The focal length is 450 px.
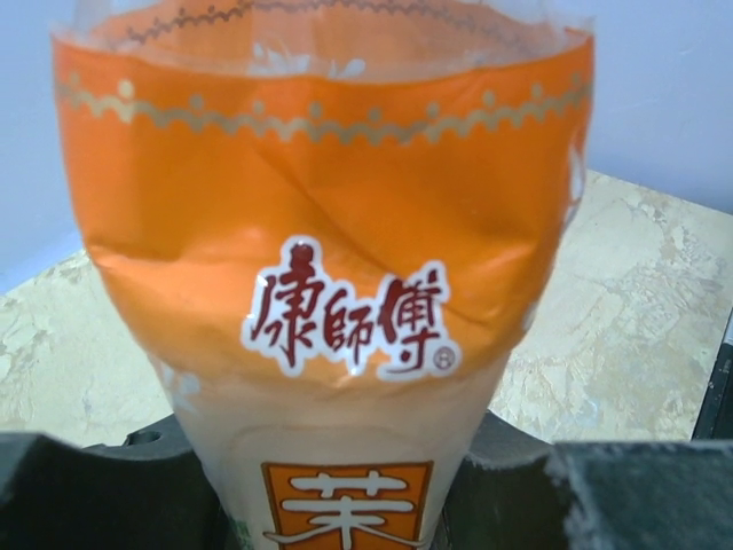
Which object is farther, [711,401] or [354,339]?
[711,401]

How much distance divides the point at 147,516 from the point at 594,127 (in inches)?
28.81

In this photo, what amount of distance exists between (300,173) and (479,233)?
2.2cm

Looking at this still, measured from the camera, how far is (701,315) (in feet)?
1.551

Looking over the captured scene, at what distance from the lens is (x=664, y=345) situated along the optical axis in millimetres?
449

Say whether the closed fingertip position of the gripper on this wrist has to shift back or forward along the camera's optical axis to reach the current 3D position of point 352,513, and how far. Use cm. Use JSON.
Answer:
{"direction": "back", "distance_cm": 8.4}

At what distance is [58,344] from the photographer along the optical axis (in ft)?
1.599

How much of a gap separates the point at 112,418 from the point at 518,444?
46.2cm

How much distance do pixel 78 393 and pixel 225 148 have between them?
19.76 inches

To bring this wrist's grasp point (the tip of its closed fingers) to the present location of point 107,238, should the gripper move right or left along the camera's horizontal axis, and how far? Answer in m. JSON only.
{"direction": "left", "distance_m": 0.023}

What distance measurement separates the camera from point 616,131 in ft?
2.056

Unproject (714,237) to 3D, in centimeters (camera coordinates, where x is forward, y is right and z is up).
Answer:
(55.3, 42.6, 5.1)

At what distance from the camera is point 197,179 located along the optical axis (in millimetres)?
48

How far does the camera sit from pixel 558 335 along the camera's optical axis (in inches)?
18.26

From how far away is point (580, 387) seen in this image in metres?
0.422

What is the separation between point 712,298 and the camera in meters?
0.488

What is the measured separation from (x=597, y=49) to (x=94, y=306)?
2.334ft

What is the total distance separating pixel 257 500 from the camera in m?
0.063

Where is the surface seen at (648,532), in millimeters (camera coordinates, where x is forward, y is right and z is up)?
(30, 19, -17)

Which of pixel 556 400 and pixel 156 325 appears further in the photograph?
pixel 556 400

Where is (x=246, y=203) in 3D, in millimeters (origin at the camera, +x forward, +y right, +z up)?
(49, -14, 8)

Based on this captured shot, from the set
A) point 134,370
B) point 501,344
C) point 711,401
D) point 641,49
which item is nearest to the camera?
point 501,344

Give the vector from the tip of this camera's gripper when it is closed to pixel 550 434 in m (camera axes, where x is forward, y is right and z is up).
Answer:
(0.244, 0.164, -0.114)

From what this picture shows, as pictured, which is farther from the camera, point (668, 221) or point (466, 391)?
point (668, 221)

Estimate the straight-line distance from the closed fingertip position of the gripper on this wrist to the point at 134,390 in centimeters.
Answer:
38.5

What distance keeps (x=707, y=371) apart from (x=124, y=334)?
60.5cm

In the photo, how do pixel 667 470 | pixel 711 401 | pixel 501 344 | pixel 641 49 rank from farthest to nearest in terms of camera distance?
pixel 641 49, pixel 711 401, pixel 501 344, pixel 667 470
